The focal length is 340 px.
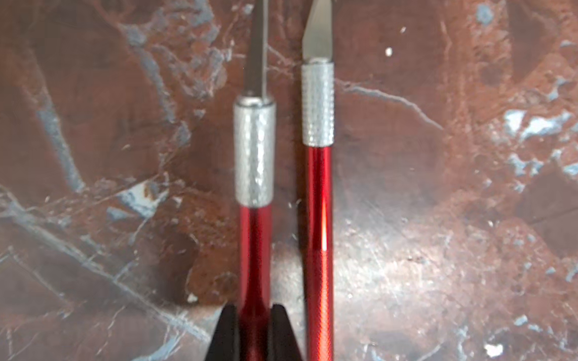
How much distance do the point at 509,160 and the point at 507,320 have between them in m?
0.052

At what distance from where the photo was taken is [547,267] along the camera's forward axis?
12.3 cm

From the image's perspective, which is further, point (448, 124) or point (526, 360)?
point (526, 360)

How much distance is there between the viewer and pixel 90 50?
79mm

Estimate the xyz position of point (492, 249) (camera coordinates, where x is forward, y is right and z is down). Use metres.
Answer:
(0.117, 0.062, 0.019)

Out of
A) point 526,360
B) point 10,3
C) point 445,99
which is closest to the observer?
point 10,3

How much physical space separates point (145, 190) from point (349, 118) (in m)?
0.060

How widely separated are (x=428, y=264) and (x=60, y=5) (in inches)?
4.91

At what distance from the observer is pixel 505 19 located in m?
0.094

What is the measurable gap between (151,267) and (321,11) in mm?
83

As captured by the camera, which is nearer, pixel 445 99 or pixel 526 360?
pixel 445 99

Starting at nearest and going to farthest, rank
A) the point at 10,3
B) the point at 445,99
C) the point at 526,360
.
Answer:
the point at 10,3
the point at 445,99
the point at 526,360

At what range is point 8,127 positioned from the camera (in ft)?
0.268

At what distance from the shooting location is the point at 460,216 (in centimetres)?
11.2

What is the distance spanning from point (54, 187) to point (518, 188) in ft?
0.442

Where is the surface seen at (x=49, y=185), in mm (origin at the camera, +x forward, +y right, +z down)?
(88, -66, 1)

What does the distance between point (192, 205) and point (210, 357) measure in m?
0.036

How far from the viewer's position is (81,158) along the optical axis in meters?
0.087

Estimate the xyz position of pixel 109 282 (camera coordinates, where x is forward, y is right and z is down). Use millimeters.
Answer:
(100, -53, 28)

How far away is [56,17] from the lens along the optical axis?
0.075 metres

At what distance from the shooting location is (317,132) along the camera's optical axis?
0.088 meters

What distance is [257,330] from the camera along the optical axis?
9.6 cm

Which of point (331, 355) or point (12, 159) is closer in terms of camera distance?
point (12, 159)
